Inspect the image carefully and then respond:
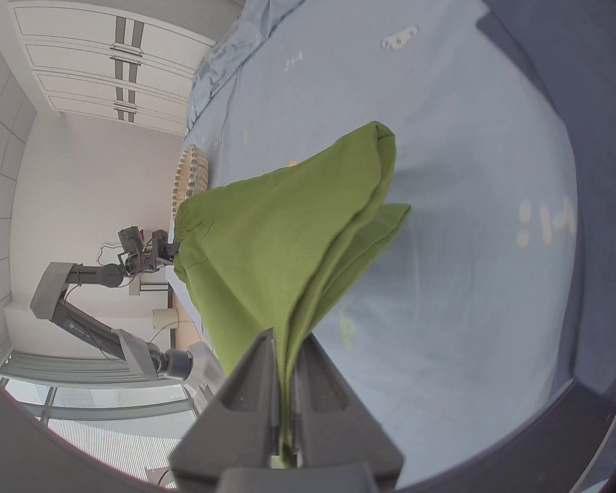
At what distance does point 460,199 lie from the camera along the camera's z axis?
0.152 m

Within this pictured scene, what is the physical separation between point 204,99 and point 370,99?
90.8cm

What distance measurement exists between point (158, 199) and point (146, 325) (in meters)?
2.291

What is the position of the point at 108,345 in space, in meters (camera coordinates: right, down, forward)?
(-0.464, 0.255, 0.342)

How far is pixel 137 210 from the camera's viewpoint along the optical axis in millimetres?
2650

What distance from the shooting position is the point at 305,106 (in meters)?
0.290

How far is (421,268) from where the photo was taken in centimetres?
17.6

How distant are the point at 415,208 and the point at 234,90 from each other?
0.661m

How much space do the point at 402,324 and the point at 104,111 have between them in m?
2.838

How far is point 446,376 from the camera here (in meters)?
0.149

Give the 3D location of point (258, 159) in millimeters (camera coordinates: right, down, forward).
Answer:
(-96, -173, 384)

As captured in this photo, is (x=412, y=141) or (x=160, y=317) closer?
(x=412, y=141)

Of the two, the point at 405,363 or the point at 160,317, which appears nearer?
the point at 405,363

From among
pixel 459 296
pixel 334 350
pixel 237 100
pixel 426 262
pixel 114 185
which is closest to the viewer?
pixel 459 296

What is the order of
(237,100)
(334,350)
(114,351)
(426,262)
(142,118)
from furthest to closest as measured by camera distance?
(142,118) > (237,100) > (114,351) > (334,350) > (426,262)

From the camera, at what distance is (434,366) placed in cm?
15.8

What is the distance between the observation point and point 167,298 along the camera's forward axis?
3.168m

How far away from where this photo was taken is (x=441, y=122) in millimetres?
158

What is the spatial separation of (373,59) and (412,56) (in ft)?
0.177

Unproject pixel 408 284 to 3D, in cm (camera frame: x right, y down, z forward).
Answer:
(9.2, 3.5, 18.3)

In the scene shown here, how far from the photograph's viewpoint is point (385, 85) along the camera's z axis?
0.637 ft

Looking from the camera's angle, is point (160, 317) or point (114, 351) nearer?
point (114, 351)

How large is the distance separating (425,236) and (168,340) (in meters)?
4.463
